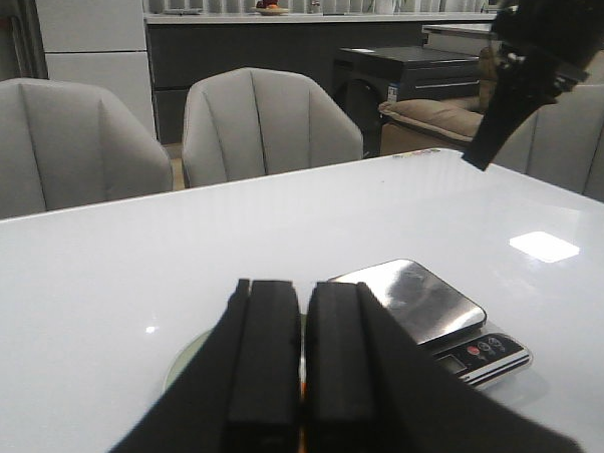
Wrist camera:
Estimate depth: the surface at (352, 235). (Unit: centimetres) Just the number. 76.8
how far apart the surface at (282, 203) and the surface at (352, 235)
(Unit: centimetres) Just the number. 16.3
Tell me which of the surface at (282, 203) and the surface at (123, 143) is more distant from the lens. surface at (123, 143)
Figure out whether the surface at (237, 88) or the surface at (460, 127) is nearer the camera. surface at (237, 88)
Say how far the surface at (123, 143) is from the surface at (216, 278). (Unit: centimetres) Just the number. 55.4
